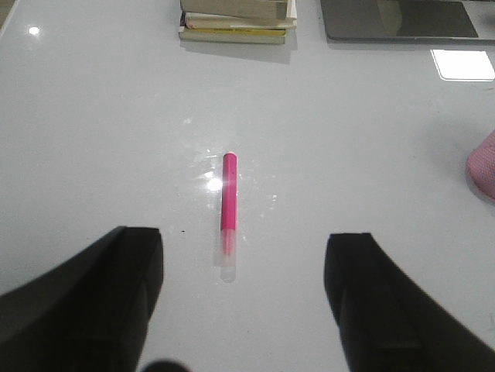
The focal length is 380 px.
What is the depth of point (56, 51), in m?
0.53
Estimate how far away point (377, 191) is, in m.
0.43
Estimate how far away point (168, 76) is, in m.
0.51
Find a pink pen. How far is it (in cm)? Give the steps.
Pixel: (229, 187)
Endpoints: (228, 153), (228, 281)
Apparent size = 281 - 153 = 128 px
Physical size ≈ 14.3 cm
Distance from the camera = focal length * physical size / apparent size = 380 * 14.3 / 128 = 42.5 cm
